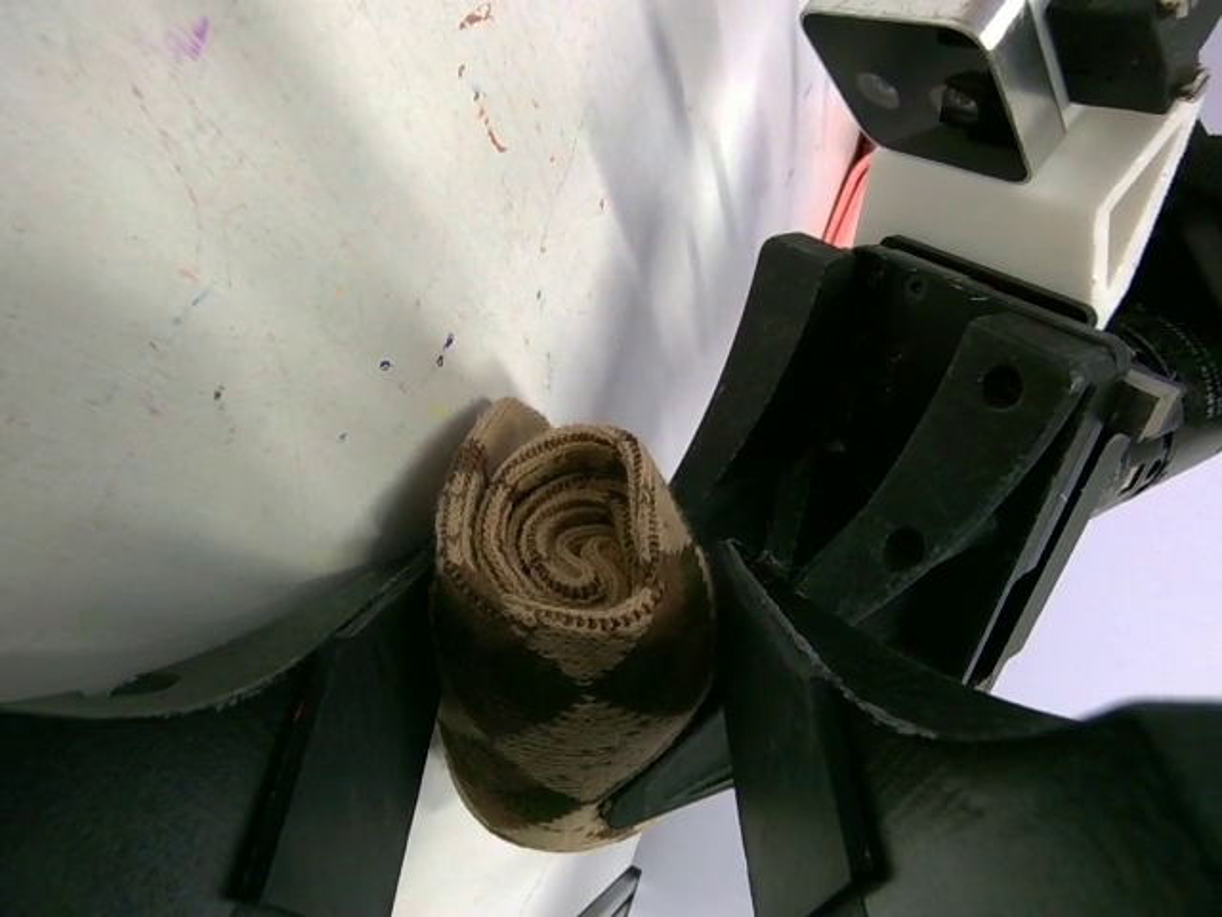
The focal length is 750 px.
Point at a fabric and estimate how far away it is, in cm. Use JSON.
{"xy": [575, 640], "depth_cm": 11.1}
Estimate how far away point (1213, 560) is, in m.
0.530
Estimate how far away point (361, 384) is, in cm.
11.3
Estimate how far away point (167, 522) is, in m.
0.087
